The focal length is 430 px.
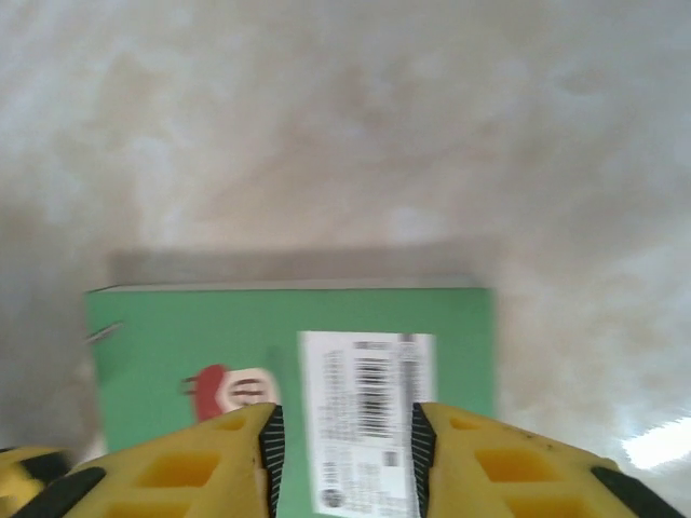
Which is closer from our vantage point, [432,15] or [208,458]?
[208,458]

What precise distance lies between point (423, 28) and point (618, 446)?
0.14 meters

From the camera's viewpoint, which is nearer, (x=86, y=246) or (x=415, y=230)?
(x=415, y=230)

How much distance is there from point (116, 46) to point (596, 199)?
17.8 cm

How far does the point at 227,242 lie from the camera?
6.22 inches

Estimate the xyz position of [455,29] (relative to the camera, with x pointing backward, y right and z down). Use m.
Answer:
(-0.125, 0.033, -0.070)

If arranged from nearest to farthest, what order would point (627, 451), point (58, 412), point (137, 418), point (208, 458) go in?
point (208, 458)
point (627, 451)
point (137, 418)
point (58, 412)

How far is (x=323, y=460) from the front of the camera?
0.14m

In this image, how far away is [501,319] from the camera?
132mm

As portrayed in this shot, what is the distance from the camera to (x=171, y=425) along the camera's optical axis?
0.511 ft

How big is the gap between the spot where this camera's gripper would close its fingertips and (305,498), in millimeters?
71

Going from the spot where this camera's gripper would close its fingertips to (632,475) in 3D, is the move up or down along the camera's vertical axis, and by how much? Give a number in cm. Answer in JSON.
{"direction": "down", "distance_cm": 2.8}

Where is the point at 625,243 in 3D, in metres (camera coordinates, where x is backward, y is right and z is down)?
(-0.119, 0.079, -0.006)

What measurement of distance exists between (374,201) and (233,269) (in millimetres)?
59

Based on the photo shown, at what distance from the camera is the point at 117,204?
0.17 m

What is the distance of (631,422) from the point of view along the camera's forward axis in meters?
0.12

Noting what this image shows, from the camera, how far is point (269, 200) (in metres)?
0.15

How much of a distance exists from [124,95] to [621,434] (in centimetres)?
20.8

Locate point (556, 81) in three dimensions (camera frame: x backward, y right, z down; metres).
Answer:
(-0.119, 0.060, -0.052)

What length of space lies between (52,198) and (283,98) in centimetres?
11.6

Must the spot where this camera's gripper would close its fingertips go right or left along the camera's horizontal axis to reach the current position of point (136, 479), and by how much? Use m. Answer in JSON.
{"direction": "left", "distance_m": 0.031}

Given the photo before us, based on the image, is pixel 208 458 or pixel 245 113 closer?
pixel 208 458

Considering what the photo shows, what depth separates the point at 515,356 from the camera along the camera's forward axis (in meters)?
0.13

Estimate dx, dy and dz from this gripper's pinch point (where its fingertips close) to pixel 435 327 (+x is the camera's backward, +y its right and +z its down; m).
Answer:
(-0.031, 0.026, -0.017)

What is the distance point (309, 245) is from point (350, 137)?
0.04 meters

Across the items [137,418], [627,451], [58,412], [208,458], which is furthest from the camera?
[58,412]

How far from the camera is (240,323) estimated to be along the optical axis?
143mm
